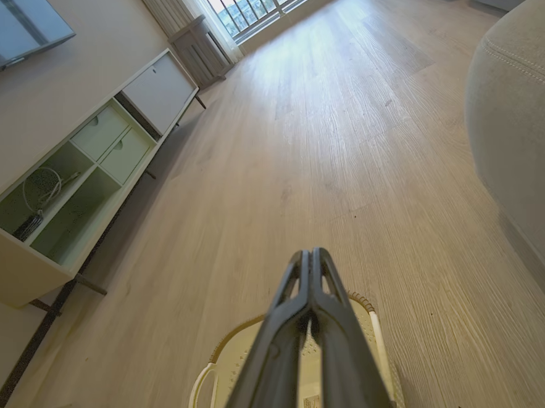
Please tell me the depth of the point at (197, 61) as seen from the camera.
3.46 m.
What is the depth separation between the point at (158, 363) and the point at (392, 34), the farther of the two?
0.69 m.
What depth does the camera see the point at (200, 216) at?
1.33 m.
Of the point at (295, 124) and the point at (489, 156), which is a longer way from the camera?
The point at (295, 124).
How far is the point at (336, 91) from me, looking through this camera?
1.44 m.
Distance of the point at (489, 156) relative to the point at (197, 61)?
3.60 m.
